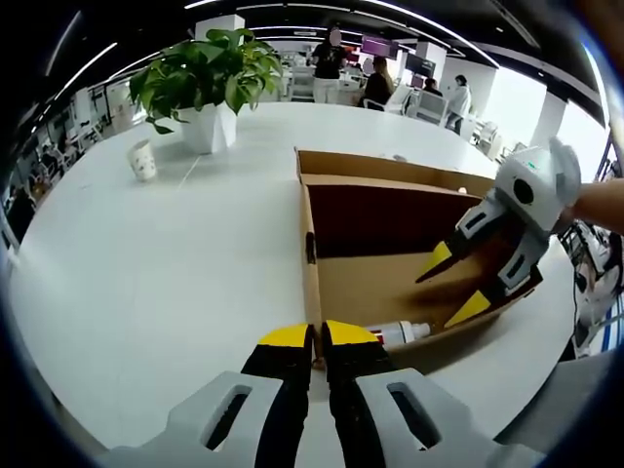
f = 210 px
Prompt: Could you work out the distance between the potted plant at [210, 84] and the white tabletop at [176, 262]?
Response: Close to 331 mm.

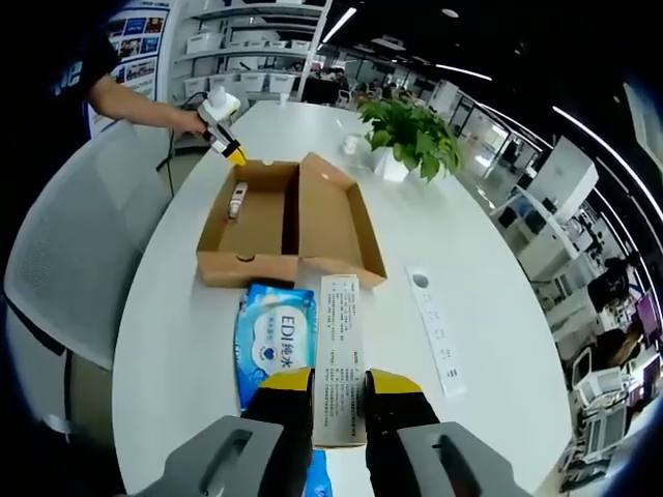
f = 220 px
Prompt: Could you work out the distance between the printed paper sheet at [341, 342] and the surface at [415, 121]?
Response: Close to 663 mm.

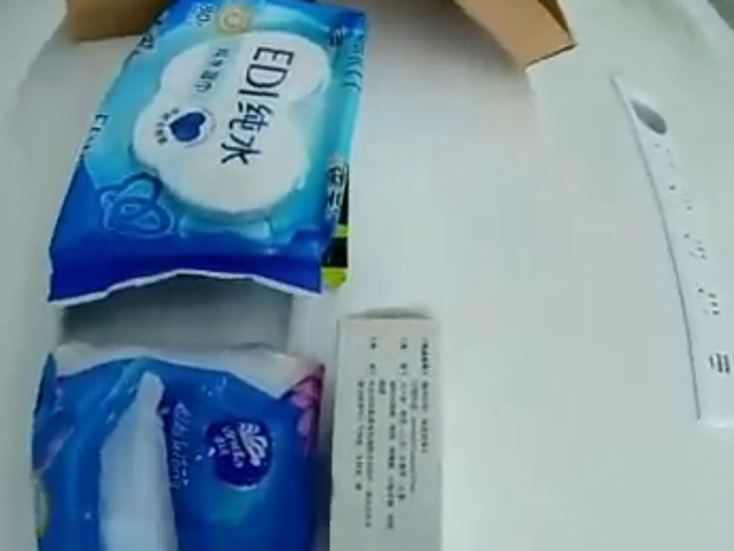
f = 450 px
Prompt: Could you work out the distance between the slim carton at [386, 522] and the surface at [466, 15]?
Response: Close to 340 mm.

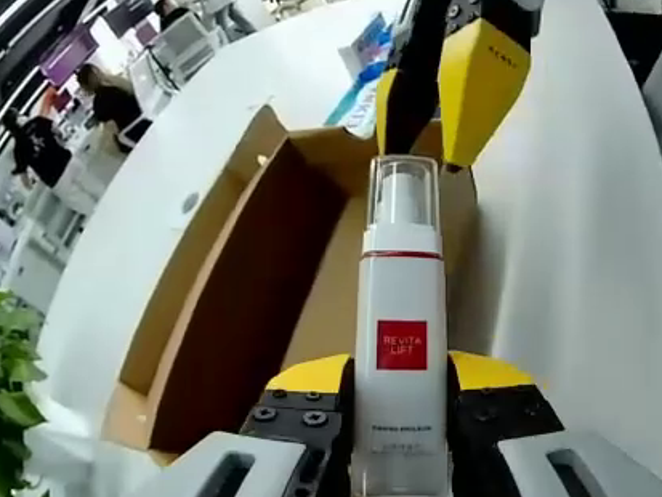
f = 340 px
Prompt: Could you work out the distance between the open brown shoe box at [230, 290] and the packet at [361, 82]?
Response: Close to 292 mm.

